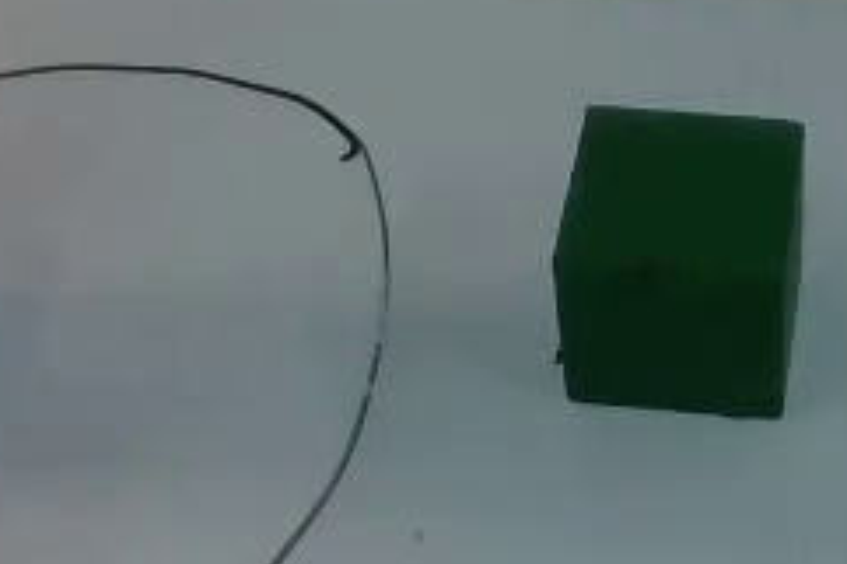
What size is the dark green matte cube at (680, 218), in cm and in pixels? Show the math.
Real span ≈ 6.7 cm
Opposite edges: (663, 409), (690, 112)
Span in the image = √((690 - 663)² + (409 - 112)²) = 298 px
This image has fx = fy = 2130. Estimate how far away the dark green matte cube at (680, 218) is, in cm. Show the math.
Distance from the camera = focal length · real span / span in the image = 2130 · 6.7 / 298 = 47.9 cm
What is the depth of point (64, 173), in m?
0.546
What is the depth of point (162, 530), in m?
0.471
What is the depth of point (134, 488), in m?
0.478
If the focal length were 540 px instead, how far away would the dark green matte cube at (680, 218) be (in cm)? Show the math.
Distance from the camera = focal length · real span / span in the image = 540 · 6.7 / 298 = 12.1 cm
